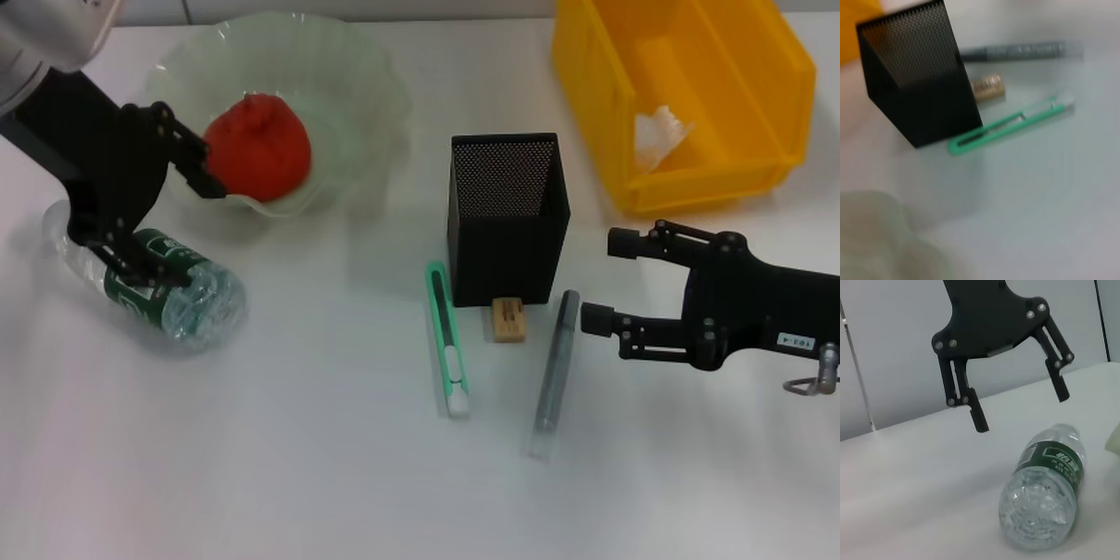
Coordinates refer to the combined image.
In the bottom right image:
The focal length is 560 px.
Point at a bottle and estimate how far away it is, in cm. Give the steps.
Location: (1044, 493)
Edges: (1007, 481), (1079, 492)
Size in pixels = √((1079 - 1007)² + (492 - 481)²) = 73 px
Actual size ≈ 5.8 cm
Depth = focal length × actual size / size in pixels = 560 × 5.8 / 73 = 44.5 cm
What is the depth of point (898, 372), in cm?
86.4
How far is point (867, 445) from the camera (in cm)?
76.5
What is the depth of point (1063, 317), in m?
0.953
